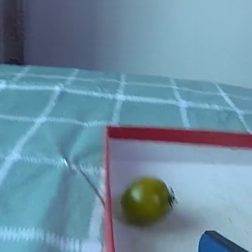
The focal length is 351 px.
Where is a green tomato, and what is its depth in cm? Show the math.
Location: (145, 200)
Edge pixels: (125, 218), (165, 184)
Apparent size = √((165 - 125)² + (218 - 184)²) = 52 px
Real size ≈ 3.7 cm
Distance from the camera = focal length × real size / apparent size = 351 × 3.7 / 52 = 25.0 cm
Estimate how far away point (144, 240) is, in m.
0.227
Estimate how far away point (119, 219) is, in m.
0.247
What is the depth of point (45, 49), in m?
1.306
